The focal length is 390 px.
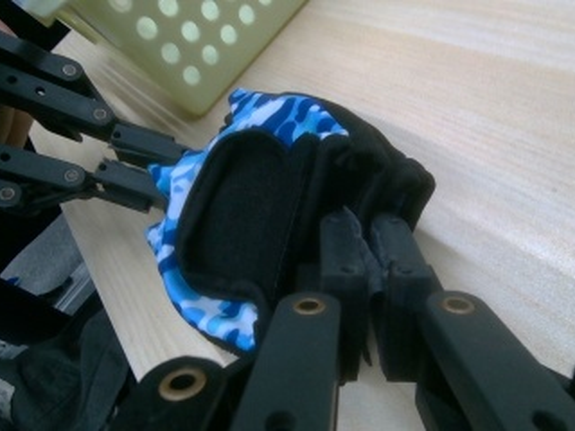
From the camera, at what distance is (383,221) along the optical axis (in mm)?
96

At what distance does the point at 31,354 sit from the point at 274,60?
0.34 metres

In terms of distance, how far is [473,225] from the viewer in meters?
0.12

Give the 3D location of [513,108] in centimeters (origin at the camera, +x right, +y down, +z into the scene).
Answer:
(8.0, -3.8, 13.1)

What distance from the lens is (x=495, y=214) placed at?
0.12 metres

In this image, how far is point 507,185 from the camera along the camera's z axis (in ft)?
0.39

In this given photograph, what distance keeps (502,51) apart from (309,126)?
0.09 meters

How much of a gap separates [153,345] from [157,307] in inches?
0.65

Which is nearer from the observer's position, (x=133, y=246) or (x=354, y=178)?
(x=354, y=178)

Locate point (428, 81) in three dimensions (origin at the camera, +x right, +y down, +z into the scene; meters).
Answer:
(0.059, -0.056, 0.157)

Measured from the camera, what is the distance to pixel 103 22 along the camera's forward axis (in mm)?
177

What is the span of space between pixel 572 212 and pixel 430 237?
4.1cm

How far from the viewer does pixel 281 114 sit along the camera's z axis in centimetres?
11.6

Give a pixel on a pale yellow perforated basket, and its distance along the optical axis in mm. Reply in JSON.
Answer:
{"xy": [185, 36], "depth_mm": 200}

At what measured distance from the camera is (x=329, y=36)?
0.21 m

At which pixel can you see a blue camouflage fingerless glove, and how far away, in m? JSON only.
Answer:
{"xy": [239, 205], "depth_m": 0.112}

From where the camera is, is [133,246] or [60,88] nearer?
[60,88]

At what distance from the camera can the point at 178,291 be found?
0.338ft

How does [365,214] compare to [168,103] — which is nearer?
[365,214]
